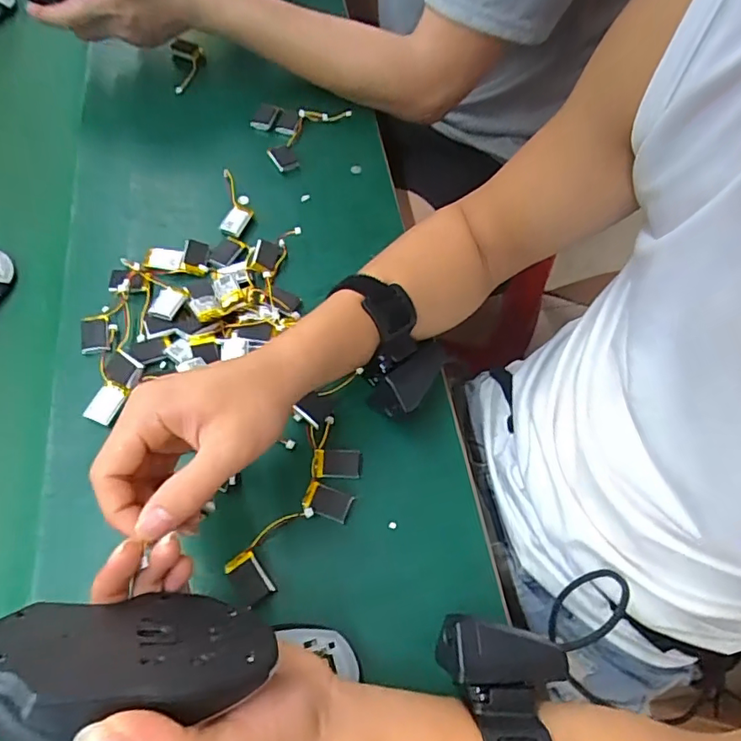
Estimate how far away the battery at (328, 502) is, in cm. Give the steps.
Edges: (304, 496), (349, 514)
Real size ≈ 3.4 cm
Size in the image = √((349 - 304)² + (514 - 496)²) = 48 px
Focal length ≈ 530 px
Depth = focal length × real size / size in the image = 530 × 3.4 / 48 = 37.5 cm
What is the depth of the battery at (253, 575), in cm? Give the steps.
Edges: (234, 556), (262, 602)
Real size ≈ 3.5 cm
Size in the image = √((262 - 234)² + (602 - 556)²) = 54 px
Depth = focal length × real size / size in the image = 530 × 3.5 / 54 = 34.4 cm
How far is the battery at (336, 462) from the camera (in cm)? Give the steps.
Edges: (312, 463), (361, 464)
Real size ≈ 3.5 cm
Size in the image = √((361 - 312)² + (464 - 463)²) = 49 px
Depth = focal length × real size / size in the image = 530 × 3.5 / 49 = 37.9 cm
